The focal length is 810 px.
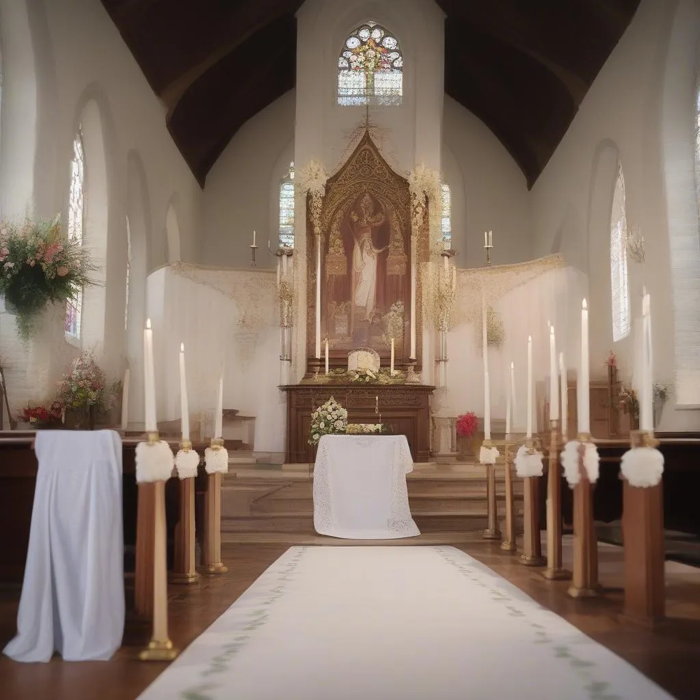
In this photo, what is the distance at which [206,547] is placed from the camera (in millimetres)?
5453

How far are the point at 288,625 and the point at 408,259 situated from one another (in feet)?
29.7

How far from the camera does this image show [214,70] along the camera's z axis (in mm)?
13992

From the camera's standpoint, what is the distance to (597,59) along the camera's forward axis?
12141mm

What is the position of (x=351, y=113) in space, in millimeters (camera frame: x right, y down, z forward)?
(17, -3864, 13242)

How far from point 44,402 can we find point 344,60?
840 centimetres

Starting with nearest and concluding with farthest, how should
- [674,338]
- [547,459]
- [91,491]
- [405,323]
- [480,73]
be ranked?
[91,491] → [547,459] → [674,338] → [405,323] → [480,73]

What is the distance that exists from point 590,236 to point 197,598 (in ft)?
34.8

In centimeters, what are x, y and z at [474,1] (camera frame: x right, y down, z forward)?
(202, -567, 1316)

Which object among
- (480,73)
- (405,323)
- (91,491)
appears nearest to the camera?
(91,491)

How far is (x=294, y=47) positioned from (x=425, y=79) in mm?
3139

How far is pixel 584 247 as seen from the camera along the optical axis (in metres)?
13.6

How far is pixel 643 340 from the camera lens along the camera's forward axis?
13.3 ft

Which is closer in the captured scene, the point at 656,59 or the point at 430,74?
the point at 656,59

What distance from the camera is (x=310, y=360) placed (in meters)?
12.1

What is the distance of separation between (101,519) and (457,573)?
2.63 meters

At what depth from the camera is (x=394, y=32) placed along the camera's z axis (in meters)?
13.9

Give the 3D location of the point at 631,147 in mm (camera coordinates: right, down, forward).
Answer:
(3875, -2776, 11125)

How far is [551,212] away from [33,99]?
978cm

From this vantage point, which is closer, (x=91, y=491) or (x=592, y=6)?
(x=91, y=491)

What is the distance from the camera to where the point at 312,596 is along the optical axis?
4434 mm

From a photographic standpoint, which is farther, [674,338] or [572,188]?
[572,188]

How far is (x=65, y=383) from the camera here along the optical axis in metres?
8.60
